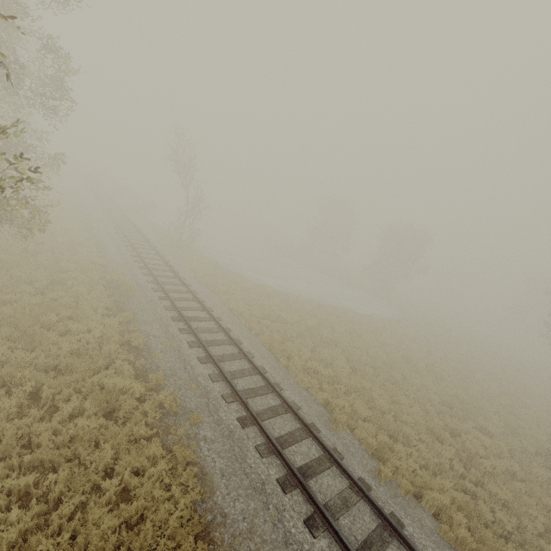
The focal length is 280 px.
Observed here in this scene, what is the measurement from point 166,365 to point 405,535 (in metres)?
8.08

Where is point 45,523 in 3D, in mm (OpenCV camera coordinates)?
(-4297, 4619, 5141)

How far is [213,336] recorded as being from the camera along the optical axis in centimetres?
1214

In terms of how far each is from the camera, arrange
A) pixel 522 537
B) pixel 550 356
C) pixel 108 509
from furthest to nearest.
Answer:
1. pixel 550 356
2. pixel 522 537
3. pixel 108 509

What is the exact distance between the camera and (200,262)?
24234 mm

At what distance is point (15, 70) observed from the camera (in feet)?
37.3

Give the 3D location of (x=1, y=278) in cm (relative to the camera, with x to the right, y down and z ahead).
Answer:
(-1079, 12, 1084)

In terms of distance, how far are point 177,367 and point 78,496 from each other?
4414 mm

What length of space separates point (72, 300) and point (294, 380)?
9.73m

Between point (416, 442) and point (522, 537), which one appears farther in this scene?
point (416, 442)

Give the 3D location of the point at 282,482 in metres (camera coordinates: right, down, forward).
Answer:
(0.18, 5.10, 6.78)

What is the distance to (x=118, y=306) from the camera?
484 inches

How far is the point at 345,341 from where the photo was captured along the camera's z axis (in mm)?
17828

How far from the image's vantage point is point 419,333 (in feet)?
89.9

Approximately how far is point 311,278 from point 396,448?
2683 centimetres

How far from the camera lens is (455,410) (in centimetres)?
1454

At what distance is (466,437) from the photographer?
12125 mm

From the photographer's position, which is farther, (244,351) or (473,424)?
(473,424)

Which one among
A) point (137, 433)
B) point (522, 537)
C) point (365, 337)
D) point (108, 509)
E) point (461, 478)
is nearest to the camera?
point (108, 509)

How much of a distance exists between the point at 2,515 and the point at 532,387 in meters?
33.0

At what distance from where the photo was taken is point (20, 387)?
6.99 meters

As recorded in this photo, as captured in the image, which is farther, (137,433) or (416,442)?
(416,442)
